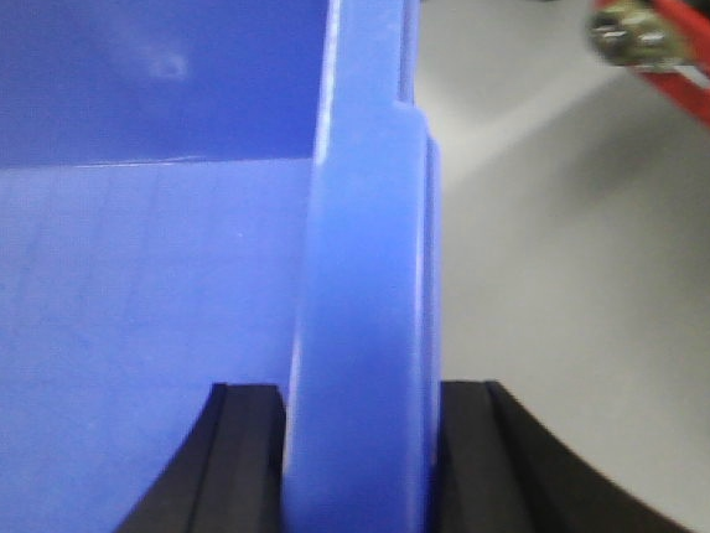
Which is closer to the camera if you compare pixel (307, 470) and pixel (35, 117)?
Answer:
Pixel (307, 470).
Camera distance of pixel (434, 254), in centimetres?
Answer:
About 10.6 centimeters.
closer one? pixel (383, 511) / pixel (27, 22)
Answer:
Pixel (383, 511).
